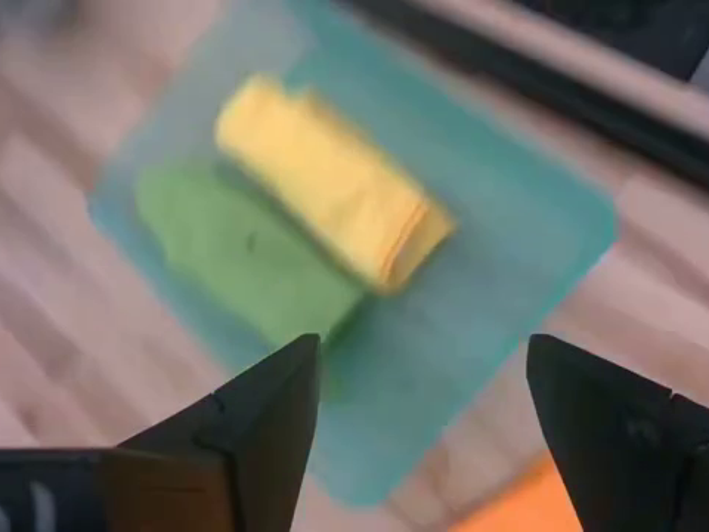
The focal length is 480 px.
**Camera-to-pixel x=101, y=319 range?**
383 millimetres.

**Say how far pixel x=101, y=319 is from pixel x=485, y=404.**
298 millimetres.

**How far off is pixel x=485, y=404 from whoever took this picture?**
273 millimetres.

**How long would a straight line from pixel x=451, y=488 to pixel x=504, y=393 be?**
63 millimetres.

